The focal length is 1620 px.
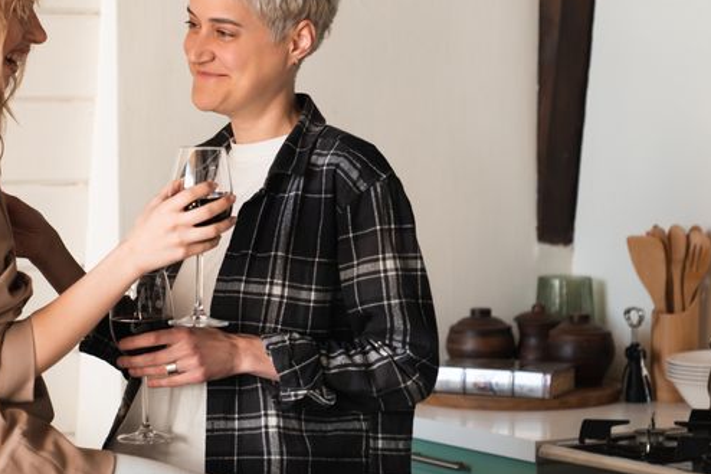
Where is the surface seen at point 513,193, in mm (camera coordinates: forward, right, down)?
(3932, 379, -104)

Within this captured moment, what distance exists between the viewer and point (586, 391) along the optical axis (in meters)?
3.58

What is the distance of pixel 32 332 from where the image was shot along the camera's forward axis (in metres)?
1.70

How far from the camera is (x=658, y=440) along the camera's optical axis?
9.83 feet

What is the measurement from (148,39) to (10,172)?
1.29ft

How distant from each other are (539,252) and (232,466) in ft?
6.22

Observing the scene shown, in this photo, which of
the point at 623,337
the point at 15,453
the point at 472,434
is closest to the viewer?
the point at 15,453

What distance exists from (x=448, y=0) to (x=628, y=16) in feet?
1.39

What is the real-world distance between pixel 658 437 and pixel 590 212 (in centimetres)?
102

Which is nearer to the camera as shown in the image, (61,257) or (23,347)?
(23,347)

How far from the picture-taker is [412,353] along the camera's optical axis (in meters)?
2.16

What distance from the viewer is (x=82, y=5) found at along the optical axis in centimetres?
331

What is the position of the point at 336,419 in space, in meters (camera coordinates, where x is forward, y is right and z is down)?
(2.25, -0.03, 0.25)

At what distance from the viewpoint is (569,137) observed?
3925mm

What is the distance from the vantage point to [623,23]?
383cm

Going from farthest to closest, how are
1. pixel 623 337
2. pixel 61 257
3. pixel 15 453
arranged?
pixel 623 337
pixel 61 257
pixel 15 453

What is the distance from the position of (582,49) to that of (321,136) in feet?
5.72

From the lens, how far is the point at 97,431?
3352mm

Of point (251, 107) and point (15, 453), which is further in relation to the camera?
point (251, 107)

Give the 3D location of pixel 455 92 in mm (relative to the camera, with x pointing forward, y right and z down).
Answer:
(3807, 233, -336)

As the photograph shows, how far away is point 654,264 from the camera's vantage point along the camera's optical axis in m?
3.64

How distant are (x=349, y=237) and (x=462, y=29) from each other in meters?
1.66
